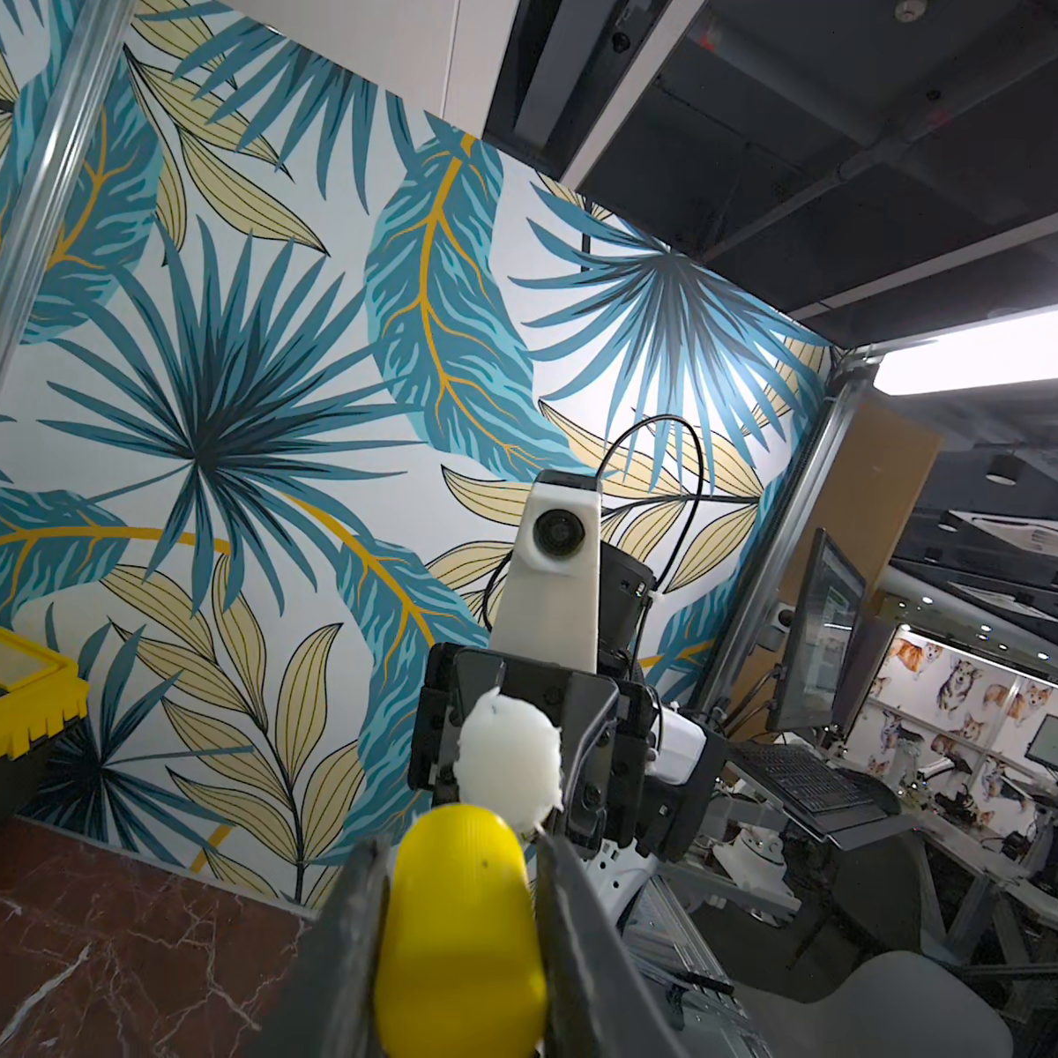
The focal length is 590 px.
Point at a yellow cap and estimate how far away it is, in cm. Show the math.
Location: (463, 989)
Edges: (383, 931), (535, 931)
Size in the image = 535 - 383 = 152 px
Real size: about 1.9 cm
Depth = focal length * real size / size in the image = 590 * 1.9 / 152 = 7.4 cm
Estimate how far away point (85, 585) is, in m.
0.758
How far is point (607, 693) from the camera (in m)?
0.238
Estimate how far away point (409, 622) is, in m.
0.811
